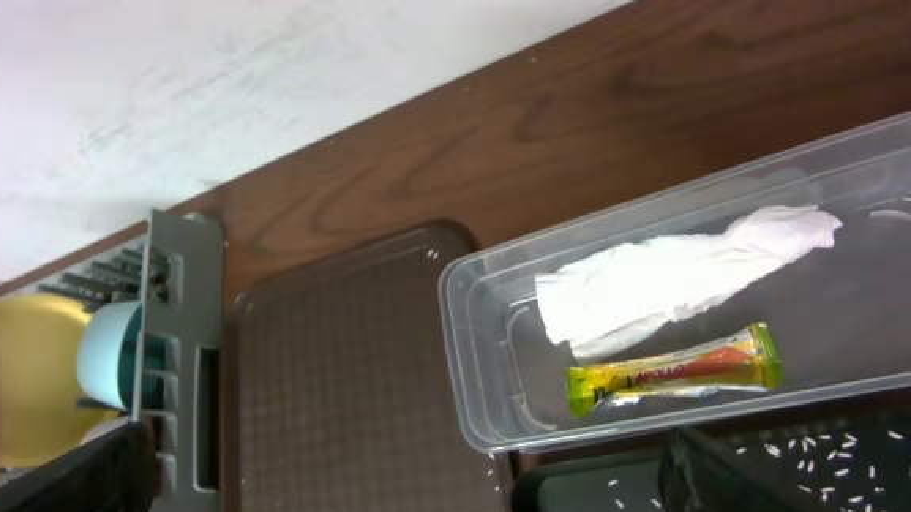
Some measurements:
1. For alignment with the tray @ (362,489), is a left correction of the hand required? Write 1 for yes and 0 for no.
1
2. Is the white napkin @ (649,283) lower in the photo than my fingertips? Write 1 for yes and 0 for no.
0
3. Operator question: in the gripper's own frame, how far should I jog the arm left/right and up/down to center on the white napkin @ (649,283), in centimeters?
right 17.5cm, down 8.1cm
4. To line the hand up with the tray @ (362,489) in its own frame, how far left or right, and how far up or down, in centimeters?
left 3.7cm, down 28.6cm
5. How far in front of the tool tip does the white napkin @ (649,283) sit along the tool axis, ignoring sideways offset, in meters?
0.261m
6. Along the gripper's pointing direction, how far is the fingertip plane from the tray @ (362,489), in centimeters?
26.7cm
